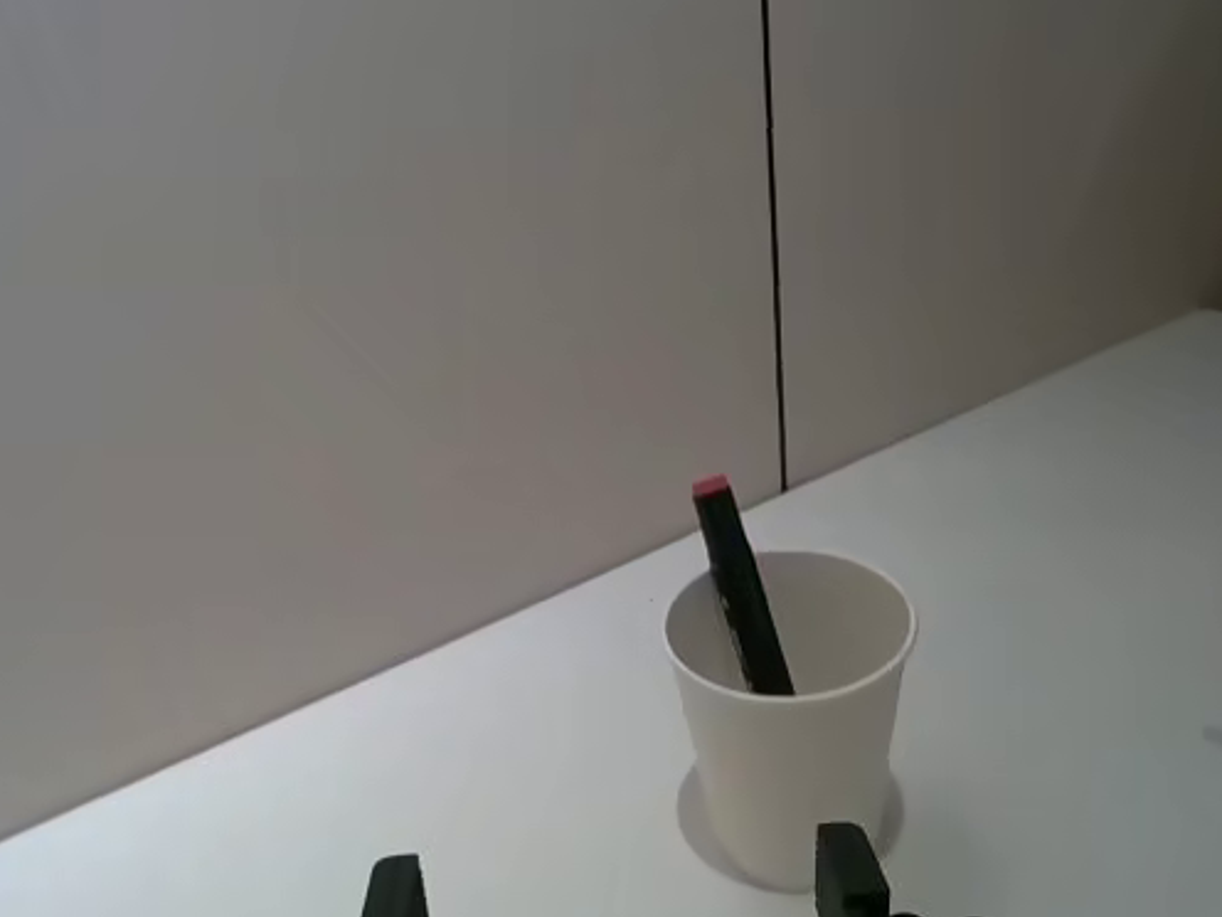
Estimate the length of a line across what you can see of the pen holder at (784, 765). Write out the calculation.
Actual span ~ 12.8 cm
Edge pixels: (790, 553), (790, 888)
Span in pixels = 888 - 553 = 335 px
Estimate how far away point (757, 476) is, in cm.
60.3
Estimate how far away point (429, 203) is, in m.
0.436
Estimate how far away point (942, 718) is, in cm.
44.8
